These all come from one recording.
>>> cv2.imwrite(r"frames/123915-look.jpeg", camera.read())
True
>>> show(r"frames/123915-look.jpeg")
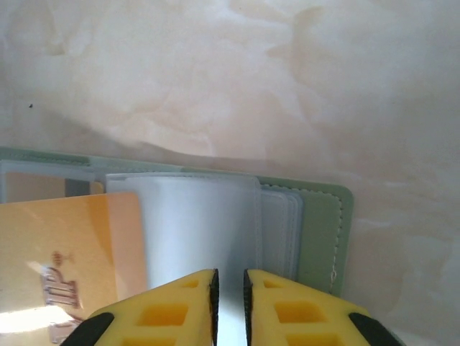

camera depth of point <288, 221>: 3.5 inches.
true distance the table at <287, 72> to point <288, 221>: 1.8 inches.
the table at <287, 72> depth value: 3.5 inches.
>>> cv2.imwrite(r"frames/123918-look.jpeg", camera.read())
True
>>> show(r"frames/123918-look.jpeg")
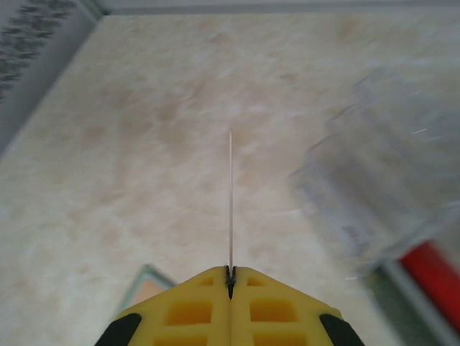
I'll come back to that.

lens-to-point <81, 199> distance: 16.3 inches.
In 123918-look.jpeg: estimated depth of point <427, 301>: 6.9 inches.
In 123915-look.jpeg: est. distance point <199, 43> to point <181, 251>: 2.9 inches.
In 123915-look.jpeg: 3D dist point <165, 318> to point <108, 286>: 1.7 inches.
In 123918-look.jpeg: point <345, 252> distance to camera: 9.8 inches.
